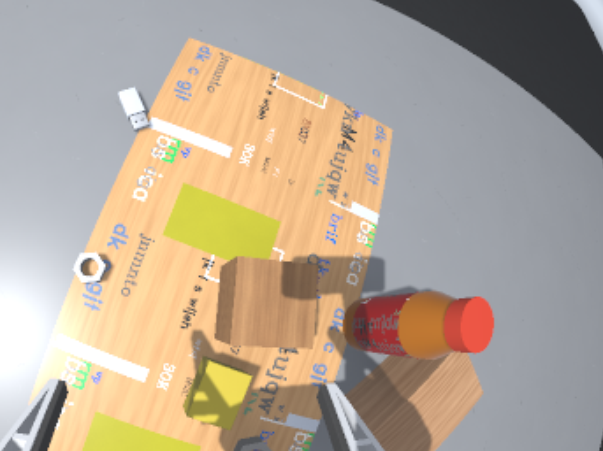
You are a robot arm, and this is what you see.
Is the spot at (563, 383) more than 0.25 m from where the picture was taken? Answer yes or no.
Yes
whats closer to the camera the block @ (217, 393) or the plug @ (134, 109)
block
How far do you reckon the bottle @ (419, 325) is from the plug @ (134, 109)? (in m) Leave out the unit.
0.242
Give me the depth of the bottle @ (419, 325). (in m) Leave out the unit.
0.203
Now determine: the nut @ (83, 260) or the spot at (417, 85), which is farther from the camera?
spot at (417, 85)
